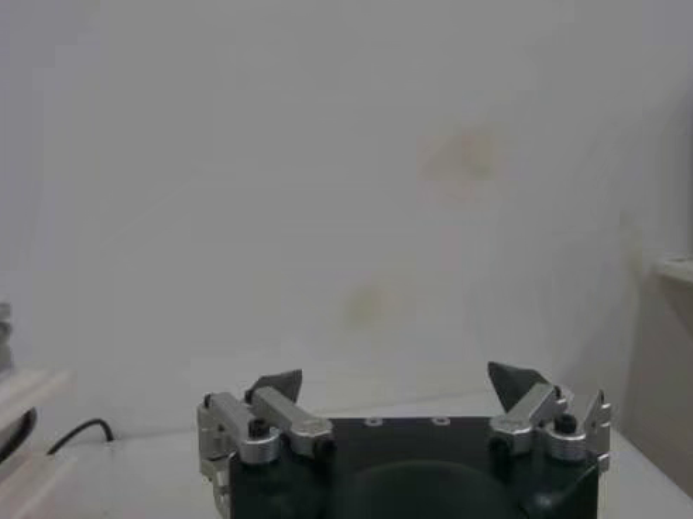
[request] Is the surface at (13,394) in excess of 0.1m from the lens? True or false?
[reply] True
[request] I need the actual distance from the surface at (690,332) to the surface at (302,144), not the on-screen one. [metres] Tell me briefly.
[reply] approx 0.599m
[request] Find the depth of the surface at (690,332). [metres] Tell me briefly.
[reply] Roughly 0.628m.
[request] Report the depth value at the surface at (689,313). [metres] Tell me briefly.
[reply] About 0.623m.
[request] How far does the surface at (99,316) lie from the point of view of this shot? [metres] Tell me briefly.
[reply] Around 0.607m.
[request] distance the surface at (188,468) and the surface at (99,316)
[metres] Tell me briefly.
[reply] 0.225m or so.
[request] Is the separation between the surface at (75,439) and the camera under 0.3m? True or false?
[reply] False
[request] What's the distance to the surface at (188,468) from the camera position? [metres] Tell me briefly.
[reply] Maybe 0.537m.
